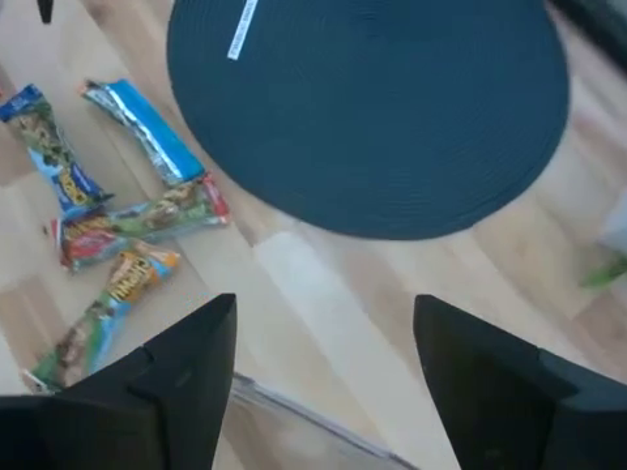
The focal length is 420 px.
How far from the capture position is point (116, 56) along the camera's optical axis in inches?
14.37

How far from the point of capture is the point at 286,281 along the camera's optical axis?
0.323 metres

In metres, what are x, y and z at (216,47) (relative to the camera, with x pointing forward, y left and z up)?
(0.381, 0.089, 0.170)

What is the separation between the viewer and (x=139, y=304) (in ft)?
0.988

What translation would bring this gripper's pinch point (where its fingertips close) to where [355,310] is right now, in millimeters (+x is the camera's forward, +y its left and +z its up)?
(214, -28, -37)

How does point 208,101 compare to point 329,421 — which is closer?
point 329,421

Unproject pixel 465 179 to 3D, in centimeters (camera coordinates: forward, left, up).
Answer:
(37.2, -12.9, 4.7)

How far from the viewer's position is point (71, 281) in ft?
0.982

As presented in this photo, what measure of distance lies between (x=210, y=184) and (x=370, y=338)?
0.549 ft

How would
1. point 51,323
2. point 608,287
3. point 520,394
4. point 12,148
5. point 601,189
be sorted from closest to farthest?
point 520,394, point 51,323, point 12,148, point 608,287, point 601,189

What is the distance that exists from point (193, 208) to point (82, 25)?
21.6 centimetres

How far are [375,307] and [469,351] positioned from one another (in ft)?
0.813

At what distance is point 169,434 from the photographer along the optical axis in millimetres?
60

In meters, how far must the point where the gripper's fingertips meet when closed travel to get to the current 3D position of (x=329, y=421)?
0.216

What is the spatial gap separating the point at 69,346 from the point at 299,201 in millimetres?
194

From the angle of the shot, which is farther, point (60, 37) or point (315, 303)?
point (60, 37)

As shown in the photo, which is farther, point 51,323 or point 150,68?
point 150,68

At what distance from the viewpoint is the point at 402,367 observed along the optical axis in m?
0.314

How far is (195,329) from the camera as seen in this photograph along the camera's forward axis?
0.266 feet

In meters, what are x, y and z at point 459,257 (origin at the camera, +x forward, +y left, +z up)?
(0.349, -0.116, -0.018)

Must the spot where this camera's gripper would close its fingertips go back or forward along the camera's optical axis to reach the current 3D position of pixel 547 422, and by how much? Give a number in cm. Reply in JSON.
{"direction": "back", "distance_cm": 4.7}

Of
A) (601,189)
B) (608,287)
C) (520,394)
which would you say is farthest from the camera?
(601,189)

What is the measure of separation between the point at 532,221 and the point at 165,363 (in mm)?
369

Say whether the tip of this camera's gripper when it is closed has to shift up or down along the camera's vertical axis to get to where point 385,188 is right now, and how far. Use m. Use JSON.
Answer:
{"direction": "up", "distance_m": 0.058}

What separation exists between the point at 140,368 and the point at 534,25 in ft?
1.664

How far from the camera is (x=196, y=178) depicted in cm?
32.5

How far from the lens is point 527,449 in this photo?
6.7 centimetres
